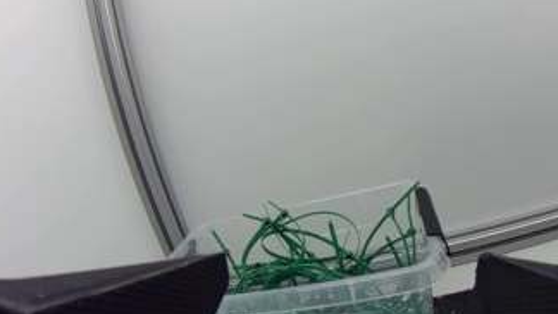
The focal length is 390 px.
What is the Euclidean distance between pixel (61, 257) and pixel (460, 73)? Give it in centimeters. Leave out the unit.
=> 57.4
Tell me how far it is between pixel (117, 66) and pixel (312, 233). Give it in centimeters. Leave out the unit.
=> 37.9
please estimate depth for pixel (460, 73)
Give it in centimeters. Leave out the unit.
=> 48.9
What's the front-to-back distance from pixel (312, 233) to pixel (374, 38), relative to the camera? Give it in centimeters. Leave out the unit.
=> 7.3
